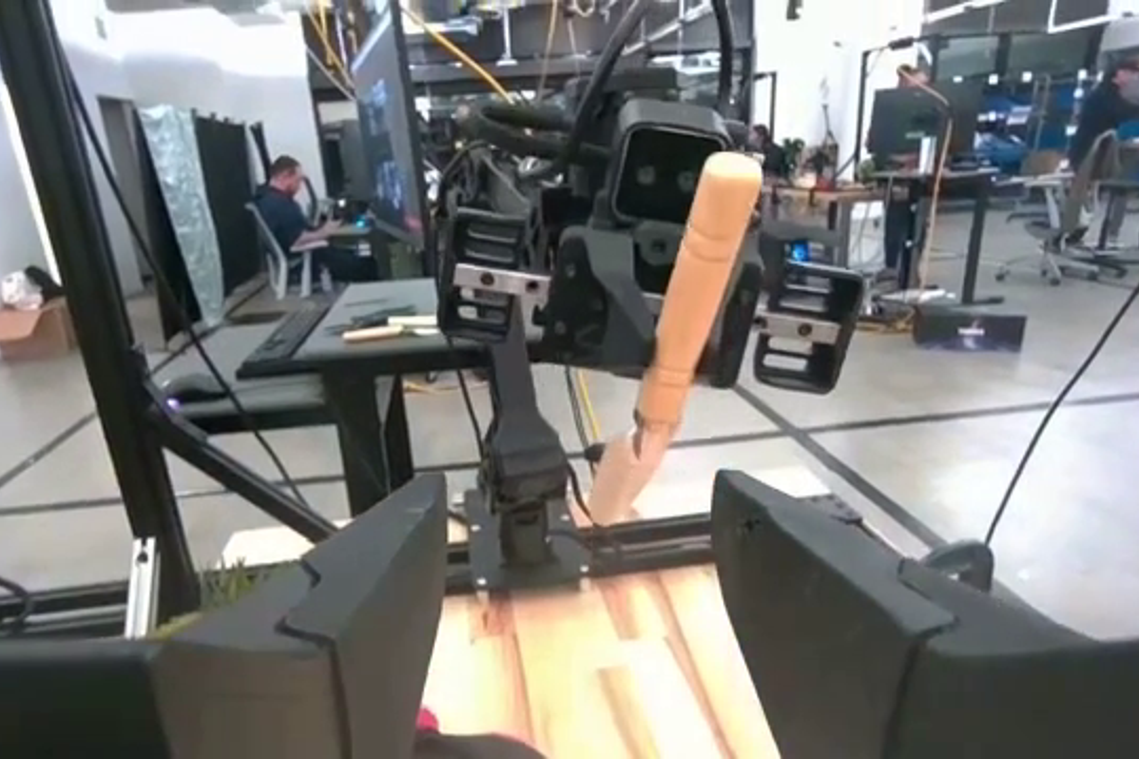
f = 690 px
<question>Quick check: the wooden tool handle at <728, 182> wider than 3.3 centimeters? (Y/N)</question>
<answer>N</answer>
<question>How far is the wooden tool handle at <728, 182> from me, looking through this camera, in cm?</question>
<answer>Its depth is about 19.1 centimeters.</answer>
